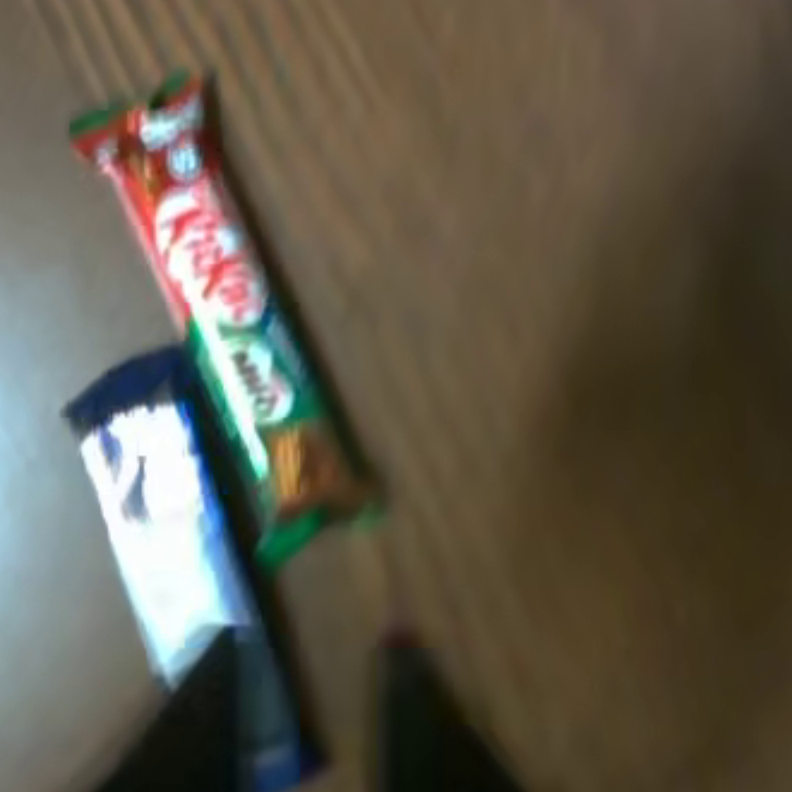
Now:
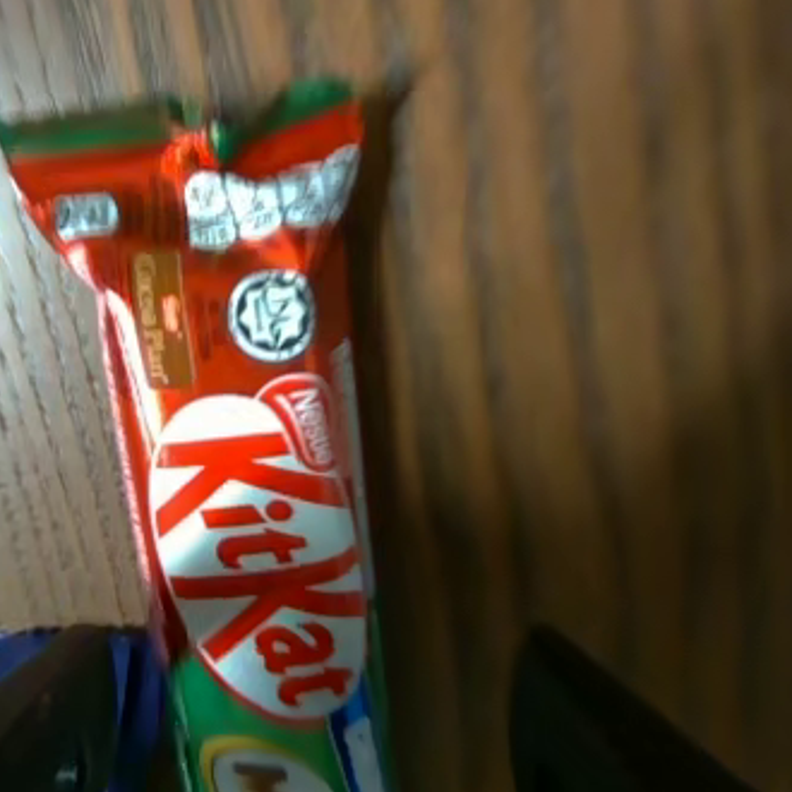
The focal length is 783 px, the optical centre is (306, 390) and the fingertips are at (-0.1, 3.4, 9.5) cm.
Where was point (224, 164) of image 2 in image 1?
[150, 114]
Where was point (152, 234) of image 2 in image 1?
[132, 147]
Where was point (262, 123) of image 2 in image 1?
[161, 95]
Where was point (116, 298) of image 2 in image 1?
[124, 175]
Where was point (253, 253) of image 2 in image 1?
[171, 143]
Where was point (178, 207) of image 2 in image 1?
[139, 136]
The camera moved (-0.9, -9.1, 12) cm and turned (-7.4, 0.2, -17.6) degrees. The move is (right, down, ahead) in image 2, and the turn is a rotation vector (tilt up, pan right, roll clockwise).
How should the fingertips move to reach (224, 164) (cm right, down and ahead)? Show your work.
Match in image 1: (150, 114)
Lens distortion: small
Without the rotation = (150, 114) rotated by (7.4, -0.2, 17.6) degrees = (250, -42)
Parallax in y = -42 − 164 = -206 px
Pixels from centre = -42 − 390 = -432 px
Depth = (focal length × move down − pixels from centre × move ahead) / parallax = (783 × (-9.1) − (-432) × 12) / (-206) = (-7125.3 − (-5184)) / (-206) = -1941.3 / (-206) = 9.4 cm
Right of the camera = (x − centre x) × depth / focal length = (224 − 306) × 9.4 / 783 = -1.0 cm
Down from the camera = (y − centre y) × depth / focal length = (164 − 390) × 9.4 / 783 = -2.7 cm
From the fingertips = (right, down, depth) − fingertips = (-1.0, -2.7, 9.4) − (-0.1, 3.4, 9.5) = (-0.9, -6.1, -0.1) cm
Between the fingers? no
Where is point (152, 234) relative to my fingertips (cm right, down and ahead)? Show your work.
Match in image 1: (132, 147)
Lens distortion: small
Without the rotation = (132, 147) rotated by (7.4, -0.2, 17.6) degrees = (222, -13)
Parallax in y = -13 − 234 = -247 px
Pixels from centre = -13 − 390 = -403 px
Depth = (focal length × move down − pixels from centre × move ahead) / parallax = (783 × (-9.1) − (-403) × 12) / (-247) = (-7125.3 − (-4836)) / (-247) = -2289.3 / (-247) = 9.3 cm
Right of the camera = (x − centre x) × depth / focal length = (152 − 306) × 9.3 / 783 = -1.8 cm
Down from the camera = (y − centre y) × depth / focal length = (234 − 390) × 9.3 / 783 = -1.9 cm
From the fingertips = (right, down, depth) − fingertips = (-1.8, -1.9, 9.3) − (-0.1, 3.4, 9.5) = (-1.7, -5.3, -0.2) cm
Between the fingers? no
